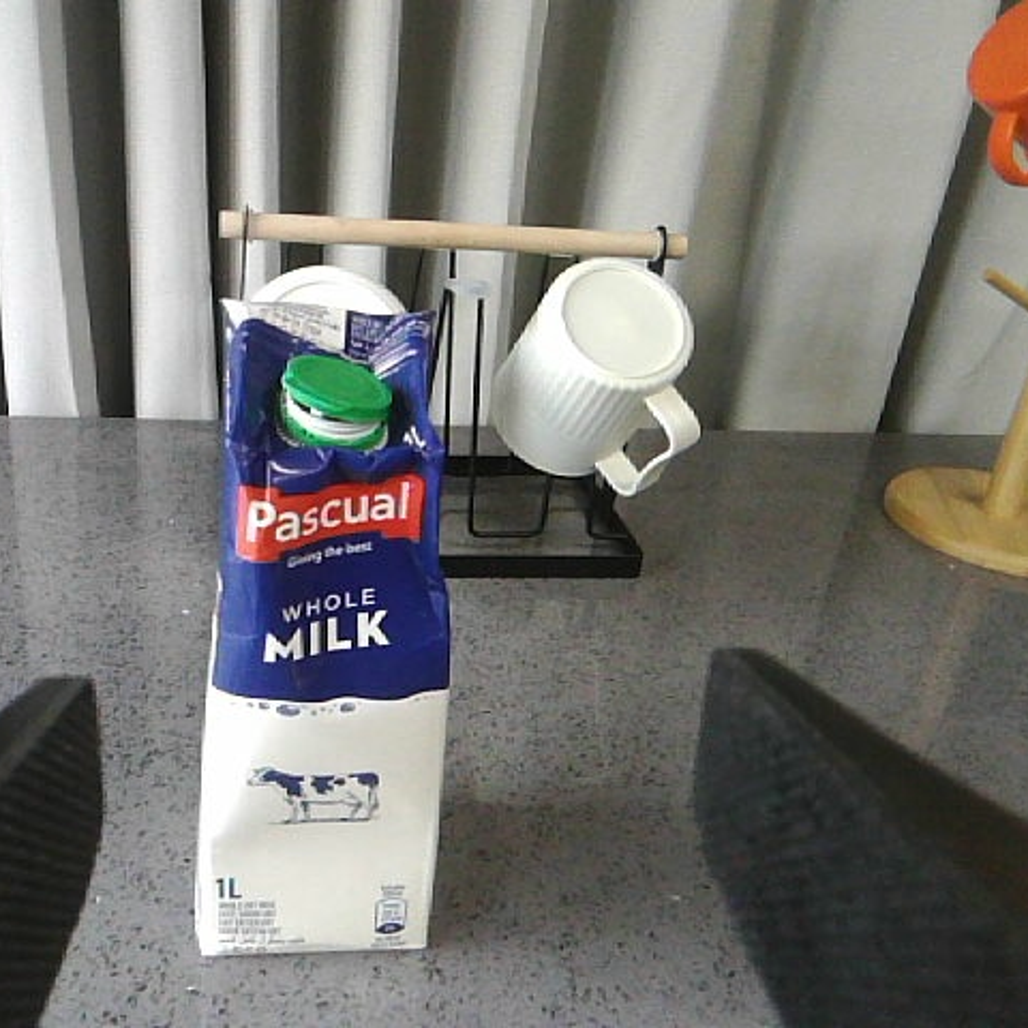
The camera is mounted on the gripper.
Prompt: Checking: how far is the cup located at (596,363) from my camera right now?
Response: around 49.7 centimeters

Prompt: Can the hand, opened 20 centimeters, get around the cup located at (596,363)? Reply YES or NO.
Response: YES

